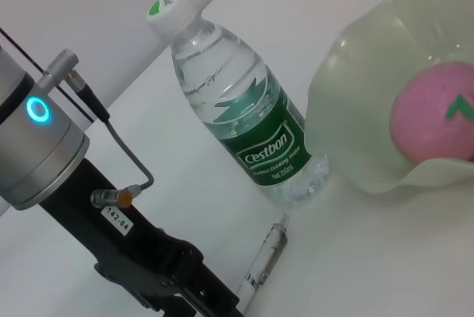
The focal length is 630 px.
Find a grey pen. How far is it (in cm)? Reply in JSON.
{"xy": [274, 246], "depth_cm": 45.6}
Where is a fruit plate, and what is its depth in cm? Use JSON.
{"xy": [437, 19], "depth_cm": 46.7}
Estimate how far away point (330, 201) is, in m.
0.462
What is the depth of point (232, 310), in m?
0.403
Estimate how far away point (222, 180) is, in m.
0.567
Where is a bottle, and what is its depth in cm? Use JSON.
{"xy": [232, 90], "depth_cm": 42.1}
